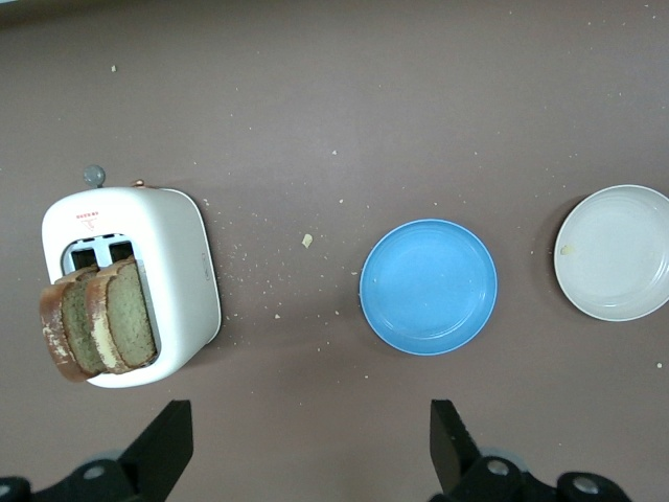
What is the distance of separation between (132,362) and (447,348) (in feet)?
1.36

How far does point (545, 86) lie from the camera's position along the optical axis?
57.6 cm

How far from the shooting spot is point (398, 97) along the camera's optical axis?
57.3 cm

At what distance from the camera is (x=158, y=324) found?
440mm

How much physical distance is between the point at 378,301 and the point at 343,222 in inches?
5.02

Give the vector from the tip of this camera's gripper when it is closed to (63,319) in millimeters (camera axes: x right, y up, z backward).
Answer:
(-242, 4, -204)

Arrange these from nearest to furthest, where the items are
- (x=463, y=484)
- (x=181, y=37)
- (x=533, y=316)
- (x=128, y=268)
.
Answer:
(x=463, y=484)
(x=128, y=268)
(x=181, y=37)
(x=533, y=316)

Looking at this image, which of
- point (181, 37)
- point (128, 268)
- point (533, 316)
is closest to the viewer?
point (128, 268)

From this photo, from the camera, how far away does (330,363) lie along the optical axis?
2.016 feet

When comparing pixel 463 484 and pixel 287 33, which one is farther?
pixel 287 33

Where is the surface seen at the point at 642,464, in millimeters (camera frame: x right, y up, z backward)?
(485, -333, -641)

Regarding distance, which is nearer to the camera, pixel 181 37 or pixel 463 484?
pixel 463 484

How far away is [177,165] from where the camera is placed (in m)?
0.58

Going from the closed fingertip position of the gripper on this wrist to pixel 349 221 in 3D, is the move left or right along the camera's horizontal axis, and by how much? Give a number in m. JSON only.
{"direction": "right", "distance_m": 0.027}

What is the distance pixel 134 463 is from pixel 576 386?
0.68 metres

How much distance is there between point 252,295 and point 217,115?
0.861 feet

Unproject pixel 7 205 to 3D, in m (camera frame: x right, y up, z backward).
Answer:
(-0.477, 0.072, -0.580)

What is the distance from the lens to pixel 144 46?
560 mm

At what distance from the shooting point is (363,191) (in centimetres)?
58.7

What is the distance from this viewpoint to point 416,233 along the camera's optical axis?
585 millimetres

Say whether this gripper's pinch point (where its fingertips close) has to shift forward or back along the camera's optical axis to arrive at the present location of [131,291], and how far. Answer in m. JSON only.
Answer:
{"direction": "forward", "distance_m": 0.252}

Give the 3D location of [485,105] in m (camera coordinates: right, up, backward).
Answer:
(0.211, 0.215, -0.577)

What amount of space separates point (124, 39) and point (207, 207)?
257 millimetres

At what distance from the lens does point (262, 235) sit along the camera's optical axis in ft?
1.94

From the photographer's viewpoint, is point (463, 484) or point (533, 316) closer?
point (463, 484)

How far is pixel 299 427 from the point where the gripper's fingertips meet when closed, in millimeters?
506

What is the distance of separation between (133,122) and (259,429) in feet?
1.61
